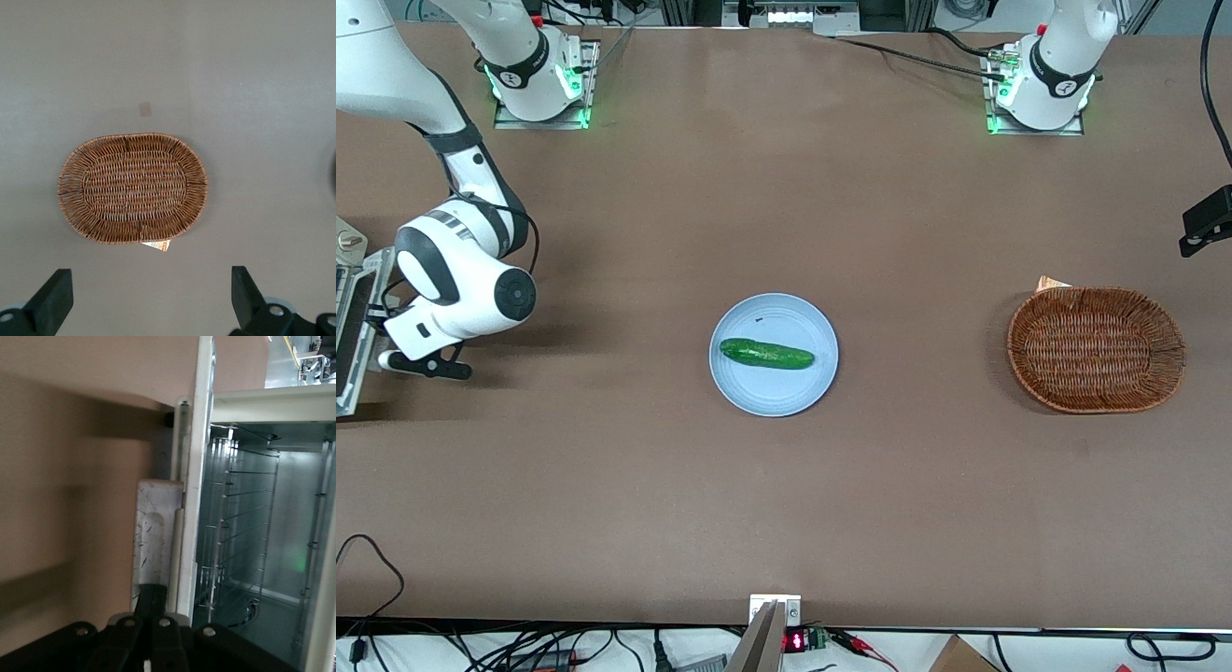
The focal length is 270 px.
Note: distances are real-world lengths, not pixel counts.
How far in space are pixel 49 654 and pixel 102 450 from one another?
191 millimetres

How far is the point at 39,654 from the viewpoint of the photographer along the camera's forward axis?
8.9 centimetres

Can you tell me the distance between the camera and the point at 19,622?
0.205 meters

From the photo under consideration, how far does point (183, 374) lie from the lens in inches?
13.53

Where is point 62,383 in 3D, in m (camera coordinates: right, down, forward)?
(-0.082, -0.093, 0.208)

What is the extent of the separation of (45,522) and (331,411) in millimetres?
242

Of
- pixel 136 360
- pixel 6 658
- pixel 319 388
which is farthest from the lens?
pixel 136 360

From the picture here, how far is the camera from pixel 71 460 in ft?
0.735

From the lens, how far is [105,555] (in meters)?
0.274

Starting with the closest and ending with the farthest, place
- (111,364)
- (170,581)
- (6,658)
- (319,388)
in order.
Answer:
(6,658), (170,581), (319,388), (111,364)

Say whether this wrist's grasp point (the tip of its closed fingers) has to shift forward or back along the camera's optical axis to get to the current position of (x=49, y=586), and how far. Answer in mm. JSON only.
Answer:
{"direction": "forward", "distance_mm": 68}

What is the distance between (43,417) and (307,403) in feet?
0.685

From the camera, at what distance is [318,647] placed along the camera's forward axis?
22.9 centimetres

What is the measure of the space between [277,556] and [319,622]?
0.766 ft

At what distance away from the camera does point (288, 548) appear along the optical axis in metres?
0.439

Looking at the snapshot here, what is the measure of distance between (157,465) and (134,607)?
0.723ft

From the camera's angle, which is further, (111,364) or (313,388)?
(111,364)

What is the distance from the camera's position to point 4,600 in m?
0.193

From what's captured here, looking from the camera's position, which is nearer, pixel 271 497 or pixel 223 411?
pixel 223 411

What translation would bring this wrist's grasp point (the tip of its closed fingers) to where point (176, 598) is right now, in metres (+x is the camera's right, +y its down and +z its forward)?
(0.010, -0.004, -0.014)

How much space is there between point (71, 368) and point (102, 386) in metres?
0.034

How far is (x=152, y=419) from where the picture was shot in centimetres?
30.5

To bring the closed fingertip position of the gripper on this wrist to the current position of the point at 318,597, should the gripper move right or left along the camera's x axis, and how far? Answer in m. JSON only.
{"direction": "right", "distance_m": 0.134}

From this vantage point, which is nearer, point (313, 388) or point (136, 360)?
point (313, 388)

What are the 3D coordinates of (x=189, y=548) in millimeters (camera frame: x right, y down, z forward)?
(11, 22, 136)

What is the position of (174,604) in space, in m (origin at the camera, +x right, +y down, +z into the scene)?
(0.004, 0.052, 0.140)

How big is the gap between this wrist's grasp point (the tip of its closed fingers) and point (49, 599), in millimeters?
118
